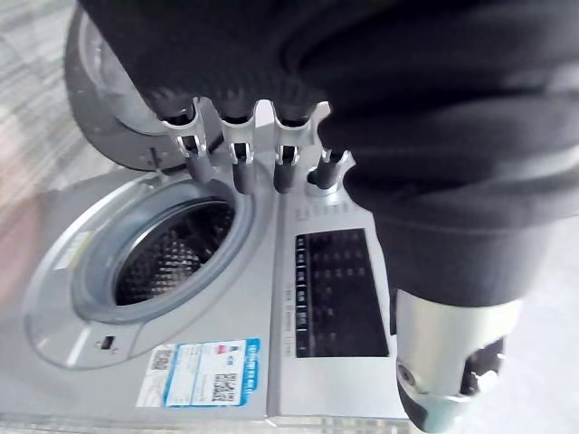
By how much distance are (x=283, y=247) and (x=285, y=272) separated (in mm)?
40

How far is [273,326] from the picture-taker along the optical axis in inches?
11.25

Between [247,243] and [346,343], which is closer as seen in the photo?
[346,343]

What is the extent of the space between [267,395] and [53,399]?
271 millimetres

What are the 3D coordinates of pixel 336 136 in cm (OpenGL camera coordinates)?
(1.0, 2.2, -6.8)

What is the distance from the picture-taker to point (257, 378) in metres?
0.257

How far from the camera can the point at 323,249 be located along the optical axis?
12.85 inches

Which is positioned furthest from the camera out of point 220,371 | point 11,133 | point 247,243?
point 11,133

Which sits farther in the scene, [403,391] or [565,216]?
[403,391]

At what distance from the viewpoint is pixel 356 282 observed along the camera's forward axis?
11.18 inches

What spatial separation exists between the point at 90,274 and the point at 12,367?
168mm

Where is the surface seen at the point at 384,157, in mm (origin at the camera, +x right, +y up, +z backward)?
(19, 15, -60)

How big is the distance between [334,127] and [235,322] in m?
0.285

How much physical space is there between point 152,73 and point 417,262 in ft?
0.298

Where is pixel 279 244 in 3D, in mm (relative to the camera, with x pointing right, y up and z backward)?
(-24, -25, -360)

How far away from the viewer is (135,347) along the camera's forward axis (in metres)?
0.329

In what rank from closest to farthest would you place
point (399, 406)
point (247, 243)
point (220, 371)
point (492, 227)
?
1. point (492, 227)
2. point (399, 406)
3. point (220, 371)
4. point (247, 243)

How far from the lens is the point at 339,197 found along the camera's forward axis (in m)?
0.378

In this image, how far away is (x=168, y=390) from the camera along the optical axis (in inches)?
11.00

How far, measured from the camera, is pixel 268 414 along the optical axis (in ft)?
0.771

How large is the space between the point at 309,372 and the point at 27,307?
0.520 metres

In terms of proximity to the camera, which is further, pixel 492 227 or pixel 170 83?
pixel 170 83

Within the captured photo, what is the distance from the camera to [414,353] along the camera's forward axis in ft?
0.303
